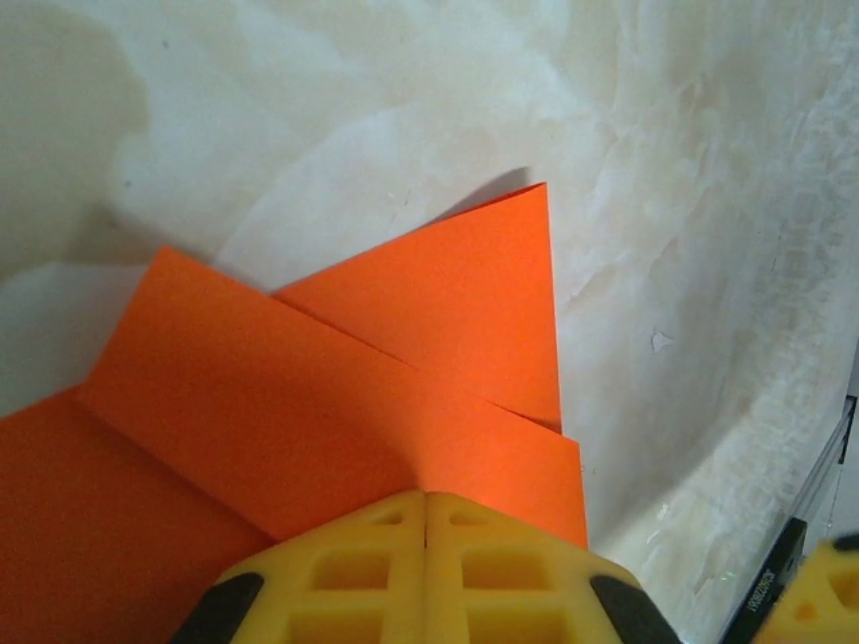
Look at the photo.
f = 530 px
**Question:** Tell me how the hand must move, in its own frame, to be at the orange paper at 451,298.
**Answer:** Right 0.4 cm, up 3.7 cm, forward 1.3 cm.

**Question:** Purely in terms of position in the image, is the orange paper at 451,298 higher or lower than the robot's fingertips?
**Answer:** Higher.

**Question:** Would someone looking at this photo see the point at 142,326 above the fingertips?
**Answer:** Yes.

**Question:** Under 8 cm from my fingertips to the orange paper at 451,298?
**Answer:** Yes.

